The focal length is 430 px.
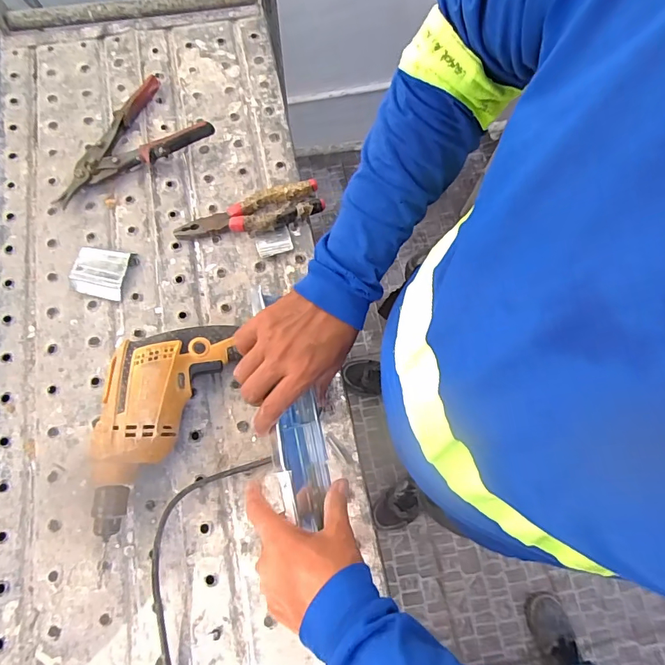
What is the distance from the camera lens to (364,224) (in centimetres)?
37.3

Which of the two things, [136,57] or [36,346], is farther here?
[136,57]

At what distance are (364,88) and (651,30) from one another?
4.698 ft

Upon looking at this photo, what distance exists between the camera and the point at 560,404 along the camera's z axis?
0.697ft

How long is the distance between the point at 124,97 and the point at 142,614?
0.682 m

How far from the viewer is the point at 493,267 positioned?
0.234 m

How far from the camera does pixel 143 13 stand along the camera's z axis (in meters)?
0.717

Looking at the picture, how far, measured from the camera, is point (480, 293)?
0.245 m

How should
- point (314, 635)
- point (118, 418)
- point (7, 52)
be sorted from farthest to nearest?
point (7, 52) > point (118, 418) > point (314, 635)

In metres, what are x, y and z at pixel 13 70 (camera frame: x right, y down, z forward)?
(-0.483, -0.397, 0.659)

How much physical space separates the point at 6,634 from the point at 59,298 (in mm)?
361

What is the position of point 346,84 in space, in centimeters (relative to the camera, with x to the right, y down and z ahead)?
(4.4, -79.1, 138.6)

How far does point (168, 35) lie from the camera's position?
0.688 m

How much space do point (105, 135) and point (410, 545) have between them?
1.247 meters

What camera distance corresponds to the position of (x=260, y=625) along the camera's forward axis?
17.40 inches

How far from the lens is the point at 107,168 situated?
0.589 meters

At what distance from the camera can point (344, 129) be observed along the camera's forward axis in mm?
1580

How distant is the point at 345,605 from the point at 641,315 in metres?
0.260

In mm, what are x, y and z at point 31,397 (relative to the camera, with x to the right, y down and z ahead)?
(-352, 76, 508)

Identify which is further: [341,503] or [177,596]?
[177,596]

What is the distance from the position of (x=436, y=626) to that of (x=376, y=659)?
1.135 metres

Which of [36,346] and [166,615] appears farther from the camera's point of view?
[36,346]

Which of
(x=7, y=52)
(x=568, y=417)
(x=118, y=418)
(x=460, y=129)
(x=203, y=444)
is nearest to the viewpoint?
(x=568, y=417)
